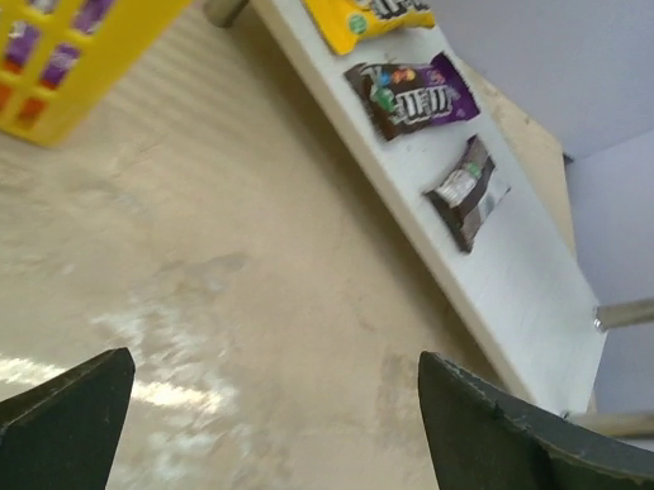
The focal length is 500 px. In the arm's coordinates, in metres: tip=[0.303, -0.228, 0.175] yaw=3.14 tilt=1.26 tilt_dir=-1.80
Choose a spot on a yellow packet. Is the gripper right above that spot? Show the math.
Yellow packet: at (352, 10)
Going straight down, the gripper lands at: (113, 413)
Gap right in the image: about 0.110 m
Gap up in the image: about 0.287 m
Image right, in the arm's axes = (cos(yaw), sin(yaw)) = (cos(3.14), sin(3.14)) = (-1.000, 0.002)
Image up, in the arm's axes = (-sin(yaw), cos(yaw)) = (-0.002, -1.000)
Move = gap right * image right + gap up * image up = 0.110 * (-1.000, 0.002) + 0.287 * (-0.002, -1.000) = (-0.111, -0.287) m
Goal = tip + move = (0.303, -0.228) + (-0.111, -0.287) = (0.192, -0.515) m
Distance to move = sqrt((-0.111)^2 + (-0.287)^2) = 0.308 m
Lined up (within 0.02 m)? 0.308 >= 0.02, so no
